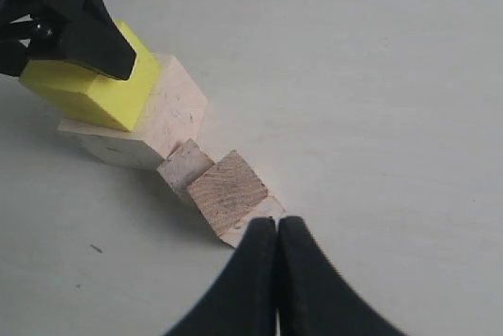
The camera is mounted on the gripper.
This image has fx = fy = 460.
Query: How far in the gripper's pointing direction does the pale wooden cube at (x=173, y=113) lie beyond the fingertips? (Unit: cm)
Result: 26.5 cm
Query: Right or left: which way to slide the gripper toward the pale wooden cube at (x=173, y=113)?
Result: left
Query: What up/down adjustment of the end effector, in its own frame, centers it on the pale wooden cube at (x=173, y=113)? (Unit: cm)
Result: down 5.4 cm
